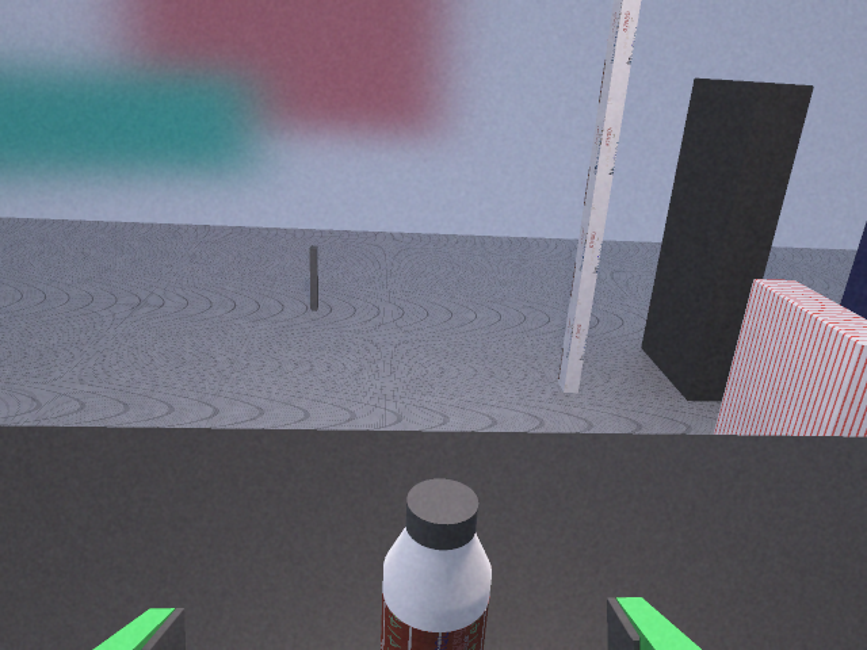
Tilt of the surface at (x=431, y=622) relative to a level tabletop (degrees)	90°
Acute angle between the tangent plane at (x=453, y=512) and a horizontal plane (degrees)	0°
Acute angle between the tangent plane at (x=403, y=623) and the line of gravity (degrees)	1°
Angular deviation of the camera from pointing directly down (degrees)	68°
